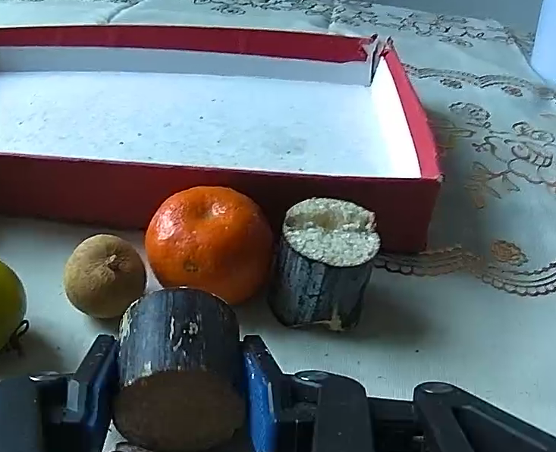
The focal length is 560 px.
> From the viewpoint of this shot, is the tray at (106, 171) under 30 centimetres away?
Yes.
> More than 130 centimetres between the camera and pixel (411, 36)?
No.
> Say how far the tray at (106, 171) is from pixel (85, 17). Use centimetres. Reply in plain English.
About 36.4 centimetres apart.
> Estimate, in the real 3D scene, the distance from pixel (329, 18) to pixel (411, 36). Use centimetres. Reply in plain English.
~9.0 centimetres
